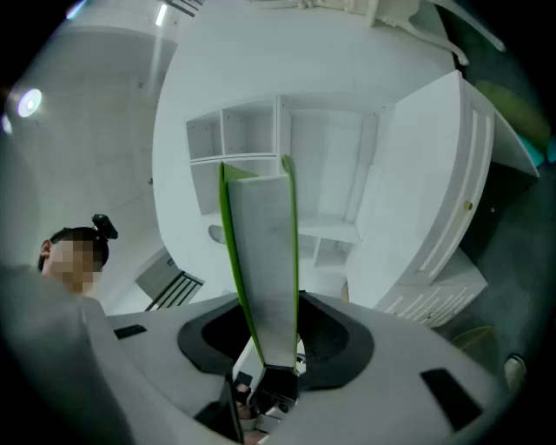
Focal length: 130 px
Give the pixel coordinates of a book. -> x=265, y=262
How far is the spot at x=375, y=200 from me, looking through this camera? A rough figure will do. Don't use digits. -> Fifty-six centimetres
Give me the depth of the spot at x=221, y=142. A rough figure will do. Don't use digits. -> Eighty-five centimetres
